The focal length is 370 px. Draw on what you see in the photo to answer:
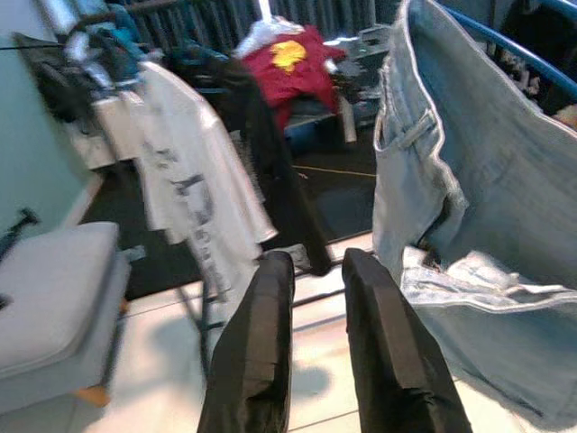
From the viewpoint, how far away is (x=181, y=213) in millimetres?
786

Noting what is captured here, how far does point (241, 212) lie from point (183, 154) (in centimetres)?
14.9

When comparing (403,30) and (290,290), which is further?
(403,30)

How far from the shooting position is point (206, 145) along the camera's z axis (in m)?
0.563

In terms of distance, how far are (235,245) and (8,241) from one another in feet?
2.904

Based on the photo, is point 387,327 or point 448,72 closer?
point 387,327

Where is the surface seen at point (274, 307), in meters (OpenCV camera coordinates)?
(-0.003, 0.018, 0.070)

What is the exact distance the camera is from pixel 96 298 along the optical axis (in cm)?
96.1

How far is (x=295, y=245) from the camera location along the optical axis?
2.374 feet

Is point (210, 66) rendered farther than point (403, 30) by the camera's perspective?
Yes

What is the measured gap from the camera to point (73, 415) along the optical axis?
3.350ft

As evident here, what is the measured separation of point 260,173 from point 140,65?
0.264 metres

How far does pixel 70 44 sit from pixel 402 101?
581 millimetres

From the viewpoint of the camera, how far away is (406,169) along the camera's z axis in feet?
0.992

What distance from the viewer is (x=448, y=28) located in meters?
0.243

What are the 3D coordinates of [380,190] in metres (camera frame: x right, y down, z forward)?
(0.091, -0.026, 0.372)

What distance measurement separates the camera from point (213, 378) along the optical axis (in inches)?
2.57

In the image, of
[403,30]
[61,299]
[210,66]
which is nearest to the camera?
[403,30]

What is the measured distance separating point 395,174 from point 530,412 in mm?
210

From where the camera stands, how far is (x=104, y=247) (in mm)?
1075

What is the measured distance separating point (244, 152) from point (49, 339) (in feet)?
2.091

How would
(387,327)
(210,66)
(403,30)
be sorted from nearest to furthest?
(387,327) → (403,30) → (210,66)

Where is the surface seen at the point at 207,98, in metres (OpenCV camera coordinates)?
(-0.136, -0.192, 0.598)
